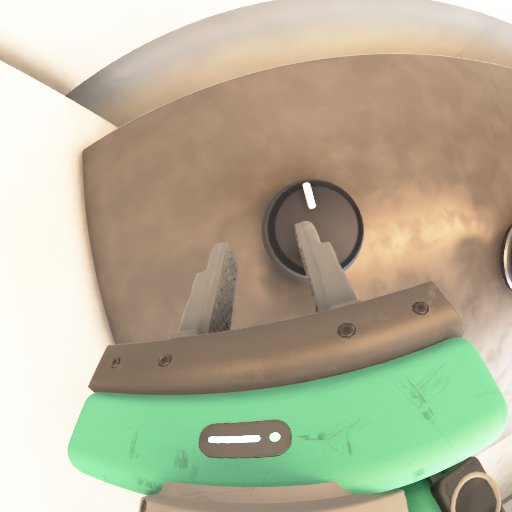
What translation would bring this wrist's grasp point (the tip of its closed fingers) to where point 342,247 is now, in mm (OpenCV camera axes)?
(67, -1, 48)

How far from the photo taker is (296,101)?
25.0cm

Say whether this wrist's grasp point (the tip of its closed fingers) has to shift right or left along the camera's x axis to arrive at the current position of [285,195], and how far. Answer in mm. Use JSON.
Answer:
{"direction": "right", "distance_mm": 20}

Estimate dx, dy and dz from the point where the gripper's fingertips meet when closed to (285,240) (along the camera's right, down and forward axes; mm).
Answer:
(19, -7, 55)

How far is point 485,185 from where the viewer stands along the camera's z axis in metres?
0.216

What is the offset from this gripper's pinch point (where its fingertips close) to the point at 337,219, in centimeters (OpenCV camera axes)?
(6.3, -2.5, 4.8)

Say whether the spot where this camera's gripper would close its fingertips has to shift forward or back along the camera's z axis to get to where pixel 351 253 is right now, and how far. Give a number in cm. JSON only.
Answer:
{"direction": "forward", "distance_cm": 4.8}

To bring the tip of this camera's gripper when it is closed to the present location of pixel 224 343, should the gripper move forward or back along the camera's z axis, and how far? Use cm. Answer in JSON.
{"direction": "back", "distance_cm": 8.8}

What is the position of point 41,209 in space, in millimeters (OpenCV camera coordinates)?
(-266, -58, 225)

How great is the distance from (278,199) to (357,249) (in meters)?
0.082

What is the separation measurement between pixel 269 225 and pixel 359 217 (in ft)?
0.260

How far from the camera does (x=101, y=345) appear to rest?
0.926 ft

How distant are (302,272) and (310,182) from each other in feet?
0.258

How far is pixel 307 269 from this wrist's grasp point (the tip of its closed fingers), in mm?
49

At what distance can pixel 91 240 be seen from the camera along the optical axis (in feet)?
0.985

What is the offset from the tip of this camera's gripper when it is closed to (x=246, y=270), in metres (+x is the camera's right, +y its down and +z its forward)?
(-0.016, 0.022, 0.116)

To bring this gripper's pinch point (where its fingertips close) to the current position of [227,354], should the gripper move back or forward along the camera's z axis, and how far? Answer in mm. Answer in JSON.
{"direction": "back", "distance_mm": 92}

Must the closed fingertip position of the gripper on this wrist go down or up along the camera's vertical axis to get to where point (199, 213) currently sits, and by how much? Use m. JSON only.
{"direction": "up", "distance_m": 0.042}

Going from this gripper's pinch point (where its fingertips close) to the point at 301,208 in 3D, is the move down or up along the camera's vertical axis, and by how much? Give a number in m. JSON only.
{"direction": "up", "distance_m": 0.034}

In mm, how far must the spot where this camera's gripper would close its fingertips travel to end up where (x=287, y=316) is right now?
135
